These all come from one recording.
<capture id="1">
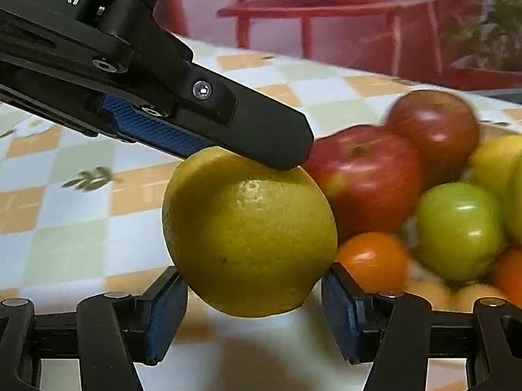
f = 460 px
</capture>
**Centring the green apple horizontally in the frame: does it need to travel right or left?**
Left

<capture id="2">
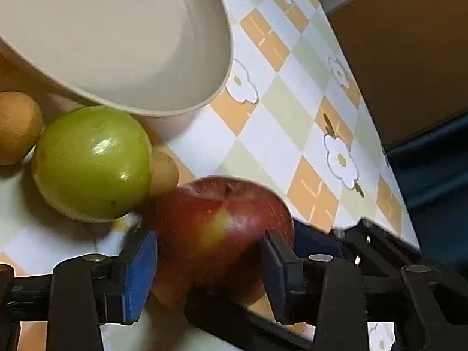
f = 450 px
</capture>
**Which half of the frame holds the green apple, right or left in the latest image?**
Left

